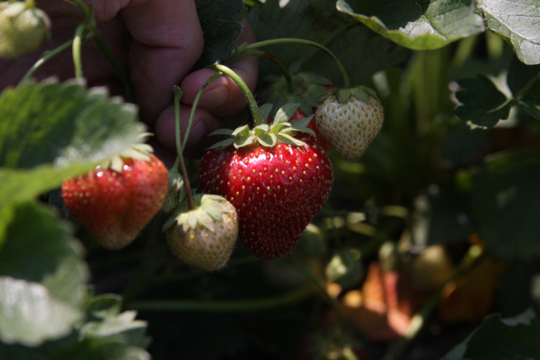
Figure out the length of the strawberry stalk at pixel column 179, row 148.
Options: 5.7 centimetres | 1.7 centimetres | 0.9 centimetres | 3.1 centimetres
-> 3.1 centimetres
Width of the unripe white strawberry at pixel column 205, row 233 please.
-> 1.8 centimetres.
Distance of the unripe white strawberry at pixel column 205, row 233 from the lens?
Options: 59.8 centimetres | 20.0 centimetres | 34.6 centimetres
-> 20.0 centimetres
